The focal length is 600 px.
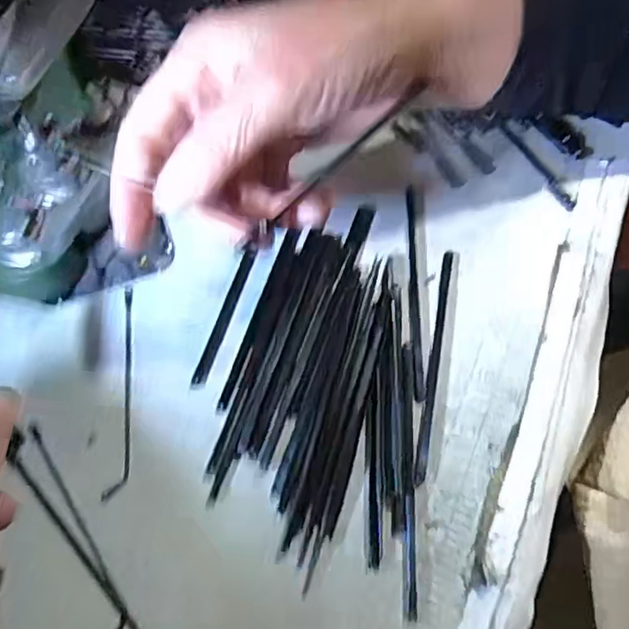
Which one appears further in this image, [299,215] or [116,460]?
[116,460]

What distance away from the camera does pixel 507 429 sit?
0.779ft

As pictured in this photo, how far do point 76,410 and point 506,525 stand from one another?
6.73 inches

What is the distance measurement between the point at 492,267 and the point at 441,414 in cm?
7.1

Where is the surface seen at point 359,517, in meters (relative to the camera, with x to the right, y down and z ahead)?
(0.016, 0.074, 0.226)

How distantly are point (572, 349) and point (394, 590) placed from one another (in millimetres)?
116

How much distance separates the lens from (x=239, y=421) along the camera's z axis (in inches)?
9.51

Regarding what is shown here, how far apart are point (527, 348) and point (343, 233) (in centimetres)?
9.4

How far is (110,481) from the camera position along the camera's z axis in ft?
0.776

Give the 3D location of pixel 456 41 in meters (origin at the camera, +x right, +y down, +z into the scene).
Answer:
(0.053, -0.102, 0.218)

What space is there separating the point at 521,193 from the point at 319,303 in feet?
0.366

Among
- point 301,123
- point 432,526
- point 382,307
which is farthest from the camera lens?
point 382,307

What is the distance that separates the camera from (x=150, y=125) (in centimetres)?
21.3

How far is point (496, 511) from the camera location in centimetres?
22.1

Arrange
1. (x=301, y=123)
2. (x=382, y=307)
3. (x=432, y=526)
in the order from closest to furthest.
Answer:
(x=301, y=123), (x=432, y=526), (x=382, y=307)

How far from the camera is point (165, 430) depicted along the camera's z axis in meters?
0.242

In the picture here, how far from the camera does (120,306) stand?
0.264 metres

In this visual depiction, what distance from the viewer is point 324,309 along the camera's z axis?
0.846 feet

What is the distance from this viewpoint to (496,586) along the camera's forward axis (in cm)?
21.1

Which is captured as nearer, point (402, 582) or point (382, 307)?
point (402, 582)

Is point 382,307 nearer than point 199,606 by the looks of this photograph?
No

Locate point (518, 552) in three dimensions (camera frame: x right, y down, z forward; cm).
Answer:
(7.1, 8.3, 21.5)

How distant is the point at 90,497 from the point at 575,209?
0.240m
